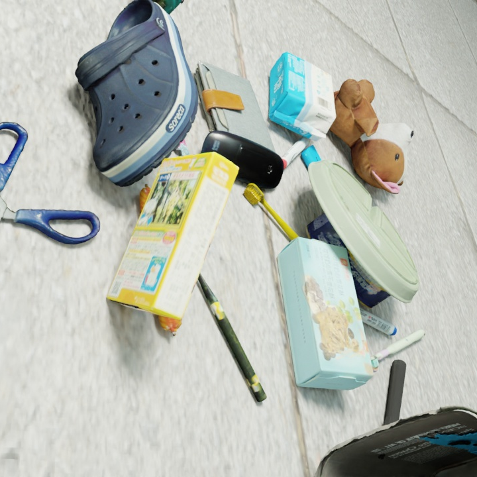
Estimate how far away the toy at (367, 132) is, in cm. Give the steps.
Edges: (334, 92), (404, 172)
True span ≈ 17.8 cm
Span in pixels = sqrt((404 - 334)^2 + (172 - 92)^2) = 106 px
Focal length ≈ 610 px
Distance from the camera = focal length * true span / span in pixels = 610 * 17.8 / 106 = 102.4 cm
